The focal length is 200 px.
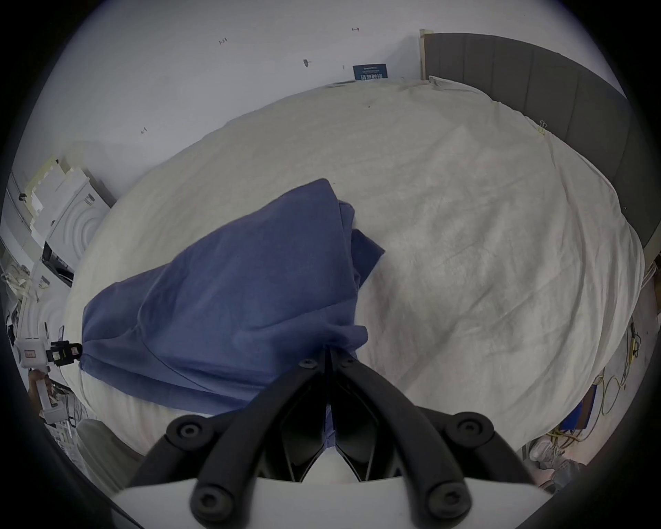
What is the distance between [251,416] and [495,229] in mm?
236

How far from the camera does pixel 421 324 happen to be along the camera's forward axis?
12.7 centimetres

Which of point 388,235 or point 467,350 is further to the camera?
point 388,235

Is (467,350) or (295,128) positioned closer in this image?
(467,350)

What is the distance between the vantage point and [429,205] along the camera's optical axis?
0.183 metres

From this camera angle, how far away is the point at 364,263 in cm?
15.9

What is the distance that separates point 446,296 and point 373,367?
0.077m

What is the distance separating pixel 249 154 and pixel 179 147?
3.136ft

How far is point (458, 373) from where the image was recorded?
102 mm

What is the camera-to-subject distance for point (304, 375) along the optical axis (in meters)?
0.076

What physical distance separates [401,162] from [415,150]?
0.140 feet

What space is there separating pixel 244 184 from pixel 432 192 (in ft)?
0.858

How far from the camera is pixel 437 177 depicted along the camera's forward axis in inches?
7.99

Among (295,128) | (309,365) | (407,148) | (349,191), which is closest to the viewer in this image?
(309,365)

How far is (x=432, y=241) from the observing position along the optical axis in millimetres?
161

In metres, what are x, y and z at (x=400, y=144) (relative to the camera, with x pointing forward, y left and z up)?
(0.251, -0.106, 0.185)

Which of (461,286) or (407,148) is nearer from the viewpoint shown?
(461,286)

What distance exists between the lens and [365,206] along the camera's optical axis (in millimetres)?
197

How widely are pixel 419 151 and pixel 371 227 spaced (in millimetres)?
168

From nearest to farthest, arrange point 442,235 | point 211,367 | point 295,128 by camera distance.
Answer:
point 211,367
point 442,235
point 295,128

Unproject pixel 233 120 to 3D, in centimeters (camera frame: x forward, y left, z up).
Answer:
(72.7, 48.6, 72.5)

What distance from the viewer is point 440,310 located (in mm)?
129

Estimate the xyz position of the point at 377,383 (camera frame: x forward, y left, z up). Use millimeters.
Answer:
(67, -18, -47)
